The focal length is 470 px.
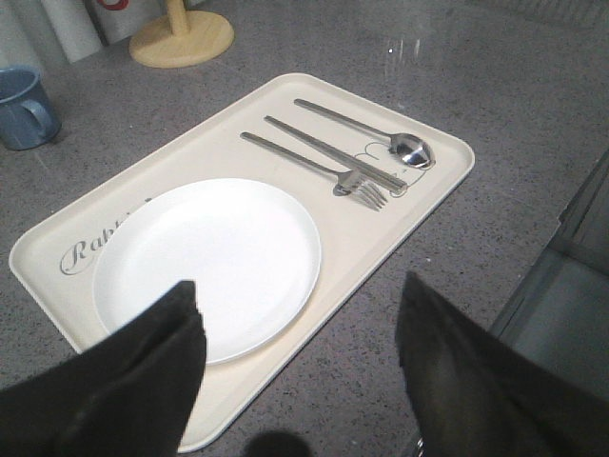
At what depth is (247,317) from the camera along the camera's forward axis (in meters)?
0.360

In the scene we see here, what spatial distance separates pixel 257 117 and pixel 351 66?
0.152 meters

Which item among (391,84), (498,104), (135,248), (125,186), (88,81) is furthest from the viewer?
(88,81)

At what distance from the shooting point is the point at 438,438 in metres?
0.092

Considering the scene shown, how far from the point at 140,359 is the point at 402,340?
0.062 metres

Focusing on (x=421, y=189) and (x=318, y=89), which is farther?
(x=318, y=89)

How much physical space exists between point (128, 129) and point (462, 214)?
0.390 m

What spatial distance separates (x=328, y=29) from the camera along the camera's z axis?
68.8 centimetres

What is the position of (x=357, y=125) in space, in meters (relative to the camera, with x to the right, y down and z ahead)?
(0.057, -0.090, 0.511)

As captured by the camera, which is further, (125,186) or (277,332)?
(125,186)

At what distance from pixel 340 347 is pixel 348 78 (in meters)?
0.365

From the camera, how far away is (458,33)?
2.084 feet

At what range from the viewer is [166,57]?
0.657m

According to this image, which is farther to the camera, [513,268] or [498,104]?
[498,104]

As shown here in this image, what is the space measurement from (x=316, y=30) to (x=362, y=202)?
36.0 cm

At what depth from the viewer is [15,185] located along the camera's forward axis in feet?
1.653

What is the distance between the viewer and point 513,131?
18.93 inches

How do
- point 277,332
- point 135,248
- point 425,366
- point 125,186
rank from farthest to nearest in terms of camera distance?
point 125,186, point 135,248, point 277,332, point 425,366

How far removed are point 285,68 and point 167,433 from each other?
57.8 centimetres

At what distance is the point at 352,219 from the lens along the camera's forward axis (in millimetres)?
420

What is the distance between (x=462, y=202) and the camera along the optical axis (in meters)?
0.421

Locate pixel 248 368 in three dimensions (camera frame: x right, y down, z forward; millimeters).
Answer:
(-40, 115, 333)

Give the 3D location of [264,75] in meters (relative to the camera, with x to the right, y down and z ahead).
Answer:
(-0.054, -0.173, 0.615)
